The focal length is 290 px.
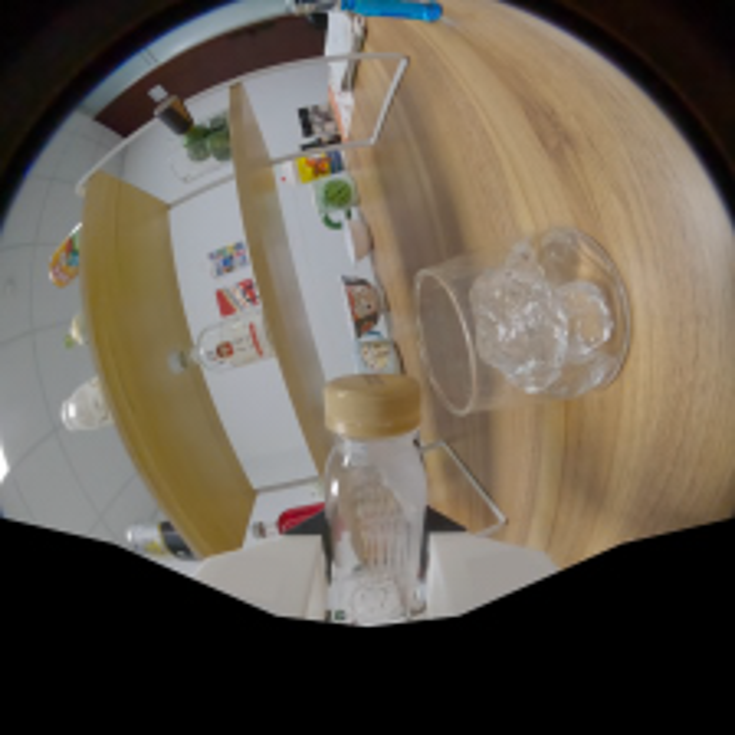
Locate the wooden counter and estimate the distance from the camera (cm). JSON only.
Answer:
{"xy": [559, 198], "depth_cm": 9.5}

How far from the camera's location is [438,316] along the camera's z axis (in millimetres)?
142

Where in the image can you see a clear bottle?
(375, 500)

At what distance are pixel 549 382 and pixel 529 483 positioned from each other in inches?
5.98

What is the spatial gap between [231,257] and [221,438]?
1853 mm

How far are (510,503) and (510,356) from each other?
0.731 feet

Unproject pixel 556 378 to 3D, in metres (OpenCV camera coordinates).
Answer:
(0.072, 0.004, 0.093)

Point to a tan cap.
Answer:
[372, 405]

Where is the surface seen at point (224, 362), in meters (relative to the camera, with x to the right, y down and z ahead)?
(-0.105, -0.005, 0.192)

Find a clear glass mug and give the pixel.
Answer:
(523, 319)

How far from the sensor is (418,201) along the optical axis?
0.878 ft

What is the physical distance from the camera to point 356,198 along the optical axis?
551 mm

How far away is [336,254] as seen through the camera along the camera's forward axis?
1889 millimetres

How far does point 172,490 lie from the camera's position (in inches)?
8.48

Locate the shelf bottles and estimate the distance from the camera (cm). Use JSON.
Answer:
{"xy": [231, 342], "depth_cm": 18.6}

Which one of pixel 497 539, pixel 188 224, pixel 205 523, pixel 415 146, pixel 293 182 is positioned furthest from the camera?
pixel 188 224

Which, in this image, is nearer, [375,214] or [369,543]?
[369,543]

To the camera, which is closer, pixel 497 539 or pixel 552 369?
pixel 552 369

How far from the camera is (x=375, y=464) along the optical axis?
0.293 feet

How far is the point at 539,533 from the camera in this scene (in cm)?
18.2

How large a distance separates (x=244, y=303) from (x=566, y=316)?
208.8cm

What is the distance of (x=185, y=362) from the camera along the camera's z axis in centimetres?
19.8
